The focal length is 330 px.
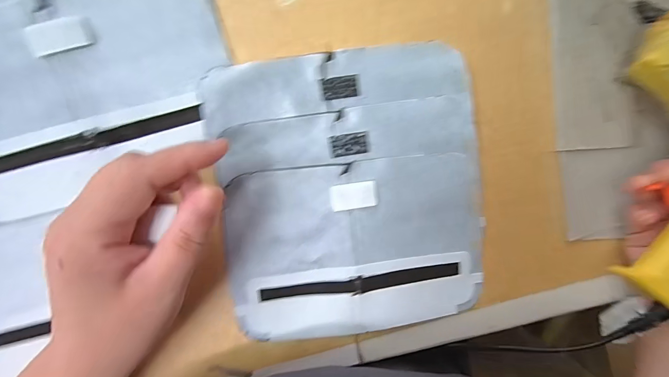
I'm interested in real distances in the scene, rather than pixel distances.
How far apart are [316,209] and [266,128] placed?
0.070 meters

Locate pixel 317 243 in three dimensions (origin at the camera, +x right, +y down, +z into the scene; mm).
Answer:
(-13, 42, 251)

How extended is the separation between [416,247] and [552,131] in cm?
14.5

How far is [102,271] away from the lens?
0.512 ft

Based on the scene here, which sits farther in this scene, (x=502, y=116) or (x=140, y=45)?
(x=502, y=116)

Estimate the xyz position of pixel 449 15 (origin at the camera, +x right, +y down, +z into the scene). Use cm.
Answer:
(8.9, -13.3, 25.2)

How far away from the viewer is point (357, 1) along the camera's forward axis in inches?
9.67

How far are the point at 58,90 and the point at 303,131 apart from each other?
0.534ft

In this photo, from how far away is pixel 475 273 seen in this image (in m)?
0.266

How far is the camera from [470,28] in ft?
0.830

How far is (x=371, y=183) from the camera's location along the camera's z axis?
0.815 feet

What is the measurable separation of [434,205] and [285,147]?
4.82 inches

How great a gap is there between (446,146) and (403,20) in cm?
10.2

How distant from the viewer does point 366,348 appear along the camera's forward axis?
0.270m

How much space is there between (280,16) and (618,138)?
0.288m

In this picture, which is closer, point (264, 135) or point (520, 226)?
point (264, 135)

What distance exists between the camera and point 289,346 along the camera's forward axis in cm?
26.0

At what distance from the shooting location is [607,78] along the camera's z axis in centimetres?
26.0

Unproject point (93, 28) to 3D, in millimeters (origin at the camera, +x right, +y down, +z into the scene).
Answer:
(-160, -107, 225)

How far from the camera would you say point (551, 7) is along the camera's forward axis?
25.3cm
